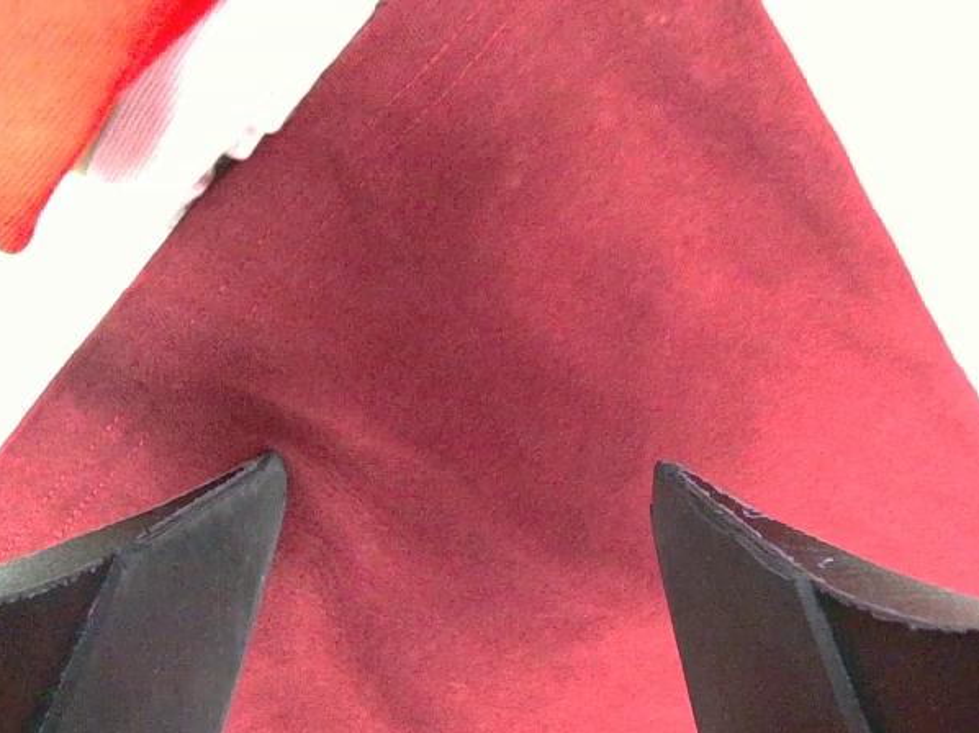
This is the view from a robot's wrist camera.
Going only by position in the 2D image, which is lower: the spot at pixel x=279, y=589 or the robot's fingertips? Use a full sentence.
In the 2D image, the spot at pixel x=279, y=589 appears lower than the robot's fingertips.
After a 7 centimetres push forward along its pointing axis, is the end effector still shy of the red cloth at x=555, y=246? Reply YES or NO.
NO
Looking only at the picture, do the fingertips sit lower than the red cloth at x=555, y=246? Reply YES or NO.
YES.
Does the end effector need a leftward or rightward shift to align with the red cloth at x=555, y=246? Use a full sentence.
To bring the tool in line with the red cloth at x=555, y=246, nudge it right.
